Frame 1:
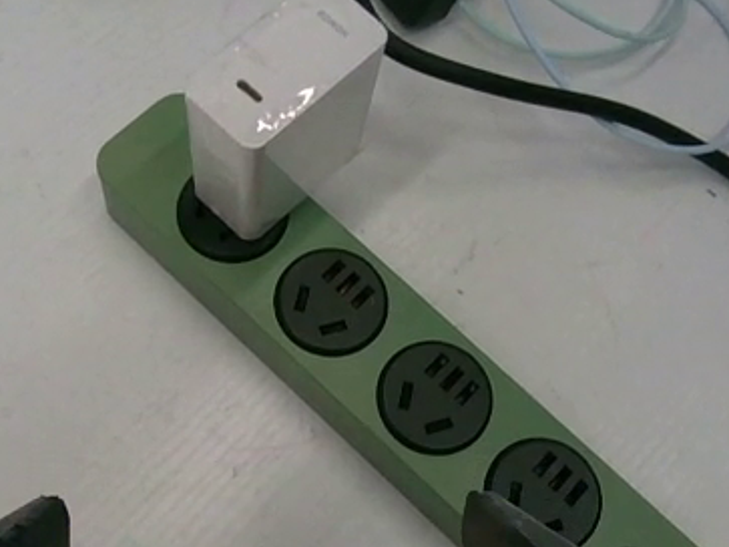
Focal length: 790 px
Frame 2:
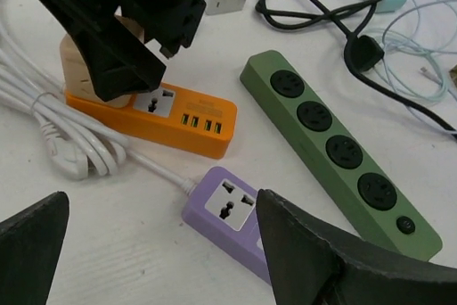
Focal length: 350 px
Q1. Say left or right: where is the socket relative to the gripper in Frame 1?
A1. Left

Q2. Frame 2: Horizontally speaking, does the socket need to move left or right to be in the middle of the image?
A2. Left

